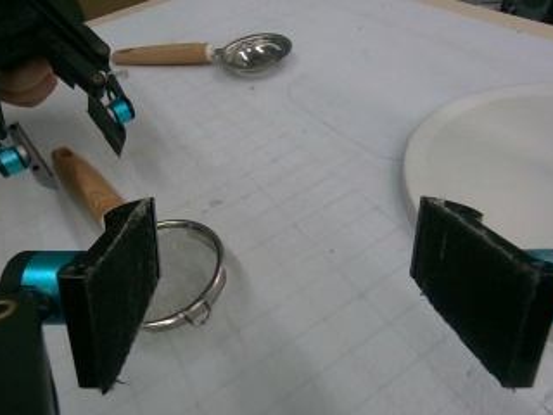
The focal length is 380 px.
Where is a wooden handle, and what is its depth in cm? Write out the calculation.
Position in the image: (87, 185)
Edges: (73, 193), (98, 171)
Span in the image = √((98 - 73)² + (193 - 171)²) = 33 px
Actual span ≈ 2.2 cm
Depth = focal length · actual span / span in the image = 380 · 2.2 / 33 = 25.3 cm
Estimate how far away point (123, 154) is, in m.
0.30
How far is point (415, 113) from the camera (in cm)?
28.8
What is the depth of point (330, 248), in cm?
21.4
